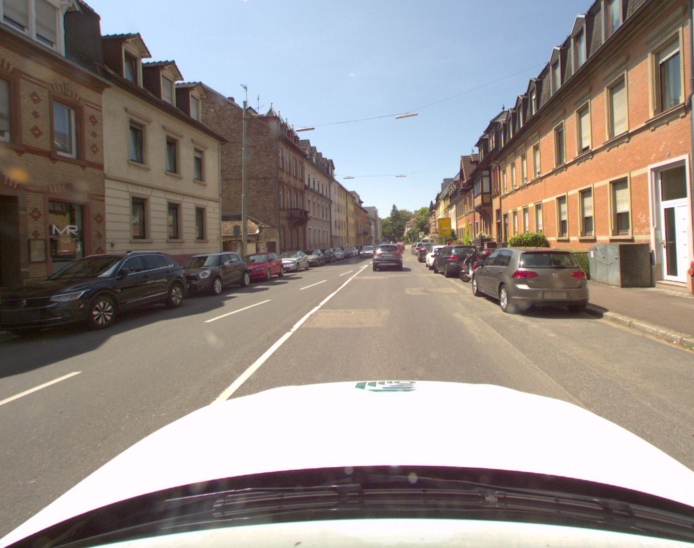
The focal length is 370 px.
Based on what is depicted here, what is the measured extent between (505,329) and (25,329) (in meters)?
9.08

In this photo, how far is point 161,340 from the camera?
7.34m

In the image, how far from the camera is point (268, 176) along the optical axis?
109ft

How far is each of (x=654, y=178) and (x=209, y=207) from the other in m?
20.9

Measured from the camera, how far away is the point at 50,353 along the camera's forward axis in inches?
278

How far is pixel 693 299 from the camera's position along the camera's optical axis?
8060 mm

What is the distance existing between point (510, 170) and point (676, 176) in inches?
613

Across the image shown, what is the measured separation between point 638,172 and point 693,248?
10.0 ft

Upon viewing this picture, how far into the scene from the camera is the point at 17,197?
1168 centimetres

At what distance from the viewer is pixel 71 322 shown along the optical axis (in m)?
7.85

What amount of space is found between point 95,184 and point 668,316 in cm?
1763

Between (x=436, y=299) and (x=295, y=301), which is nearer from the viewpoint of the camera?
(x=436, y=299)

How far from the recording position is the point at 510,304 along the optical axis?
7.84 metres

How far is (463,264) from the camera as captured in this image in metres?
14.2

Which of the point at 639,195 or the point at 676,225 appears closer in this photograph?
the point at 676,225

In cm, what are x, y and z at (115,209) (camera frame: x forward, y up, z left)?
(1534, 258, 901)

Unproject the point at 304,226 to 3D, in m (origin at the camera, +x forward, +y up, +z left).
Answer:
(39.48, 5.09, 4.33)

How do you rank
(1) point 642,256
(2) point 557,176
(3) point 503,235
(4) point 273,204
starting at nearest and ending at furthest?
(1) point 642,256 → (2) point 557,176 → (3) point 503,235 → (4) point 273,204

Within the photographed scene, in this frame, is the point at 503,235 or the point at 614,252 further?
the point at 503,235

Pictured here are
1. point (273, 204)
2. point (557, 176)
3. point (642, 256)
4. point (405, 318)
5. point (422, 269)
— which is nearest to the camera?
point (405, 318)

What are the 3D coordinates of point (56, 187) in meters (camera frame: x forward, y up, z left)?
(12.88, 2.87, 9.43)

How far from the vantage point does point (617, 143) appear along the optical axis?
11.2m

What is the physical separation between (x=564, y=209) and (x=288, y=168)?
2709 centimetres
